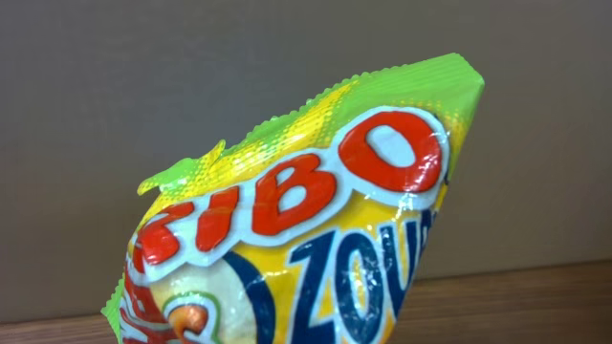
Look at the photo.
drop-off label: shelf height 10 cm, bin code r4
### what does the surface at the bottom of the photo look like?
it's a brown surface that looks like wood.

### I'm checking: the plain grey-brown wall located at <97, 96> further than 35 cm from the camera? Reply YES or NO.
NO

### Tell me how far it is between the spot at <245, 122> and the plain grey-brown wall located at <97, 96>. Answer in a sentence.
The distance separating the spot at <245, 122> and the plain grey-brown wall located at <97, 96> is roughly 8.4 cm.

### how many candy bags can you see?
just one

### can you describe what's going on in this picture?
a shiny, crinkled candy bag is standing or being held up at an angle in front of a plain grey-brown background. it's mostly green and yellow, with big red letters outlined in white and dark blue letters below them. a strip of brown wood-look surface shows along the bottom.

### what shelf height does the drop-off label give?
the label gives a shelf height of 10 cm.

